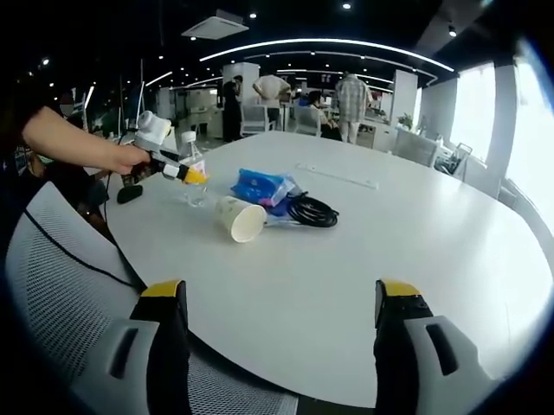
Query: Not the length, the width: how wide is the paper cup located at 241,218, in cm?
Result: 9.4 centimeters
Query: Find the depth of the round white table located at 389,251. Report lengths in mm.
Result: 306 millimeters
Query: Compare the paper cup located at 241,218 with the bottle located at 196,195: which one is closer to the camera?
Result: The paper cup
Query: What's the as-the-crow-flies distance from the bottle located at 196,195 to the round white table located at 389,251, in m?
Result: 0.480 meters
